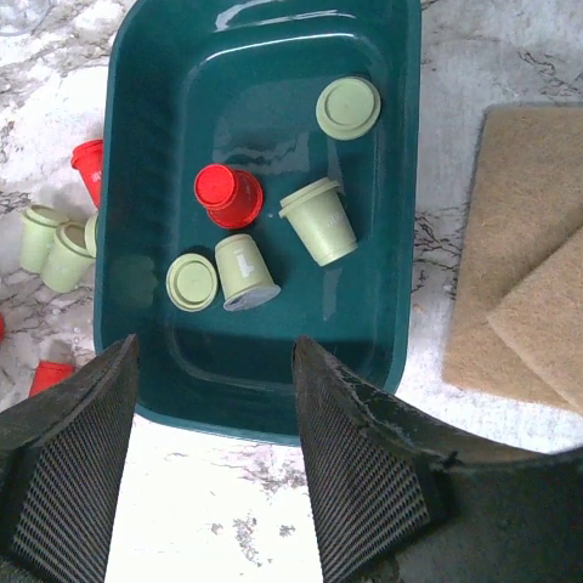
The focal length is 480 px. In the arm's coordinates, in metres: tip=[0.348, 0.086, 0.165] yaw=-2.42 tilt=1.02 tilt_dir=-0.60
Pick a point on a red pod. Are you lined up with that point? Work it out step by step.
Red pod: pixel (228, 193)
Going straight down, the gripper lands at: (307, 347)
Gap right in the image ≈ -0.032 m
Gap up in the image ≈ 0.084 m
Image right, in the arm's axes = (cos(yaw), sin(yaw)) = (cos(-2.42), sin(-2.42)) = (-0.751, -0.661)
Image up, in the arm's axes = (-sin(yaw), cos(yaw)) = (0.661, -0.751)
Move = gap right × image right + gap up × image up = -0.032 × (-0.751, -0.661) + 0.084 × (0.661, -0.751) = (0.080, -0.042) m
Target = tip + move = (0.348, 0.086) + (0.080, -0.042) = (0.428, 0.044) m
Length of the move = √(0.080² + (-0.042)²) = 0.090 m
Lined up (within 0.02 m)? 0.090 ≥ 0.02, so no
